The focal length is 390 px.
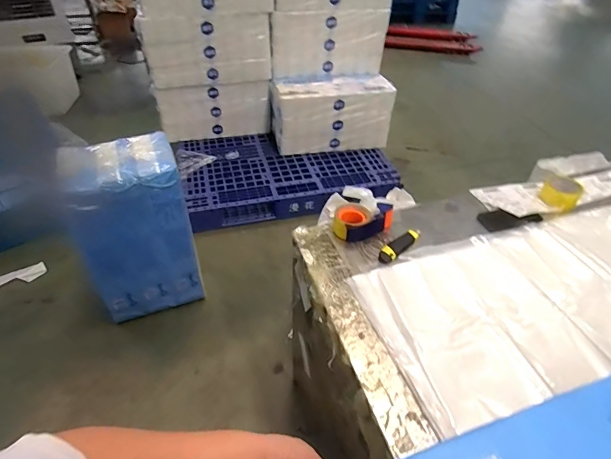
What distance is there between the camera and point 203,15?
2.19 meters

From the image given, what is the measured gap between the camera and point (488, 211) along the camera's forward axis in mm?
1108

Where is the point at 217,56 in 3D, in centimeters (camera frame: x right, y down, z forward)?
(-54.4, -106.4, 237.8)

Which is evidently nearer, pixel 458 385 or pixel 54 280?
pixel 458 385

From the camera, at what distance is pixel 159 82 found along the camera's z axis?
2361 millimetres

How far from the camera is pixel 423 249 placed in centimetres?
96.9

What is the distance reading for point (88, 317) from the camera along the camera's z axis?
1629 mm

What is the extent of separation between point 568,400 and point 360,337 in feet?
1.42

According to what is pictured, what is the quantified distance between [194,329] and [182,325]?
2.30 inches

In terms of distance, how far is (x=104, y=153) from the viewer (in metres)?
1.45

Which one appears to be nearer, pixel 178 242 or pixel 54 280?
pixel 178 242

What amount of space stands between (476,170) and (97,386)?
257.6cm

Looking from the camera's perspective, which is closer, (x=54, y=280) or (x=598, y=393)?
(x=598, y=393)

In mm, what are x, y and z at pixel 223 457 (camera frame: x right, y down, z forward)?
(-86, 237, 403)

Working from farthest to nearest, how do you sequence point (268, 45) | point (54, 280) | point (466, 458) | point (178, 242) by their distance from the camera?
point (268, 45) → point (54, 280) → point (178, 242) → point (466, 458)

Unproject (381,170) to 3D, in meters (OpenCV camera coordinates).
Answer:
(0.487, -0.379, 2.476)

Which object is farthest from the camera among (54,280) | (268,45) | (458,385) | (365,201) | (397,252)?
(268,45)

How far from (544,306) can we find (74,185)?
1.41 meters

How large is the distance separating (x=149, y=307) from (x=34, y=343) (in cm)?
46.2

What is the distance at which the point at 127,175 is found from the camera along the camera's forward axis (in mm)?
1325

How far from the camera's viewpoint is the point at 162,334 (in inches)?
69.49

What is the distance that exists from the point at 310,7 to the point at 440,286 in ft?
7.03

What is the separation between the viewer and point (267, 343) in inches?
62.20
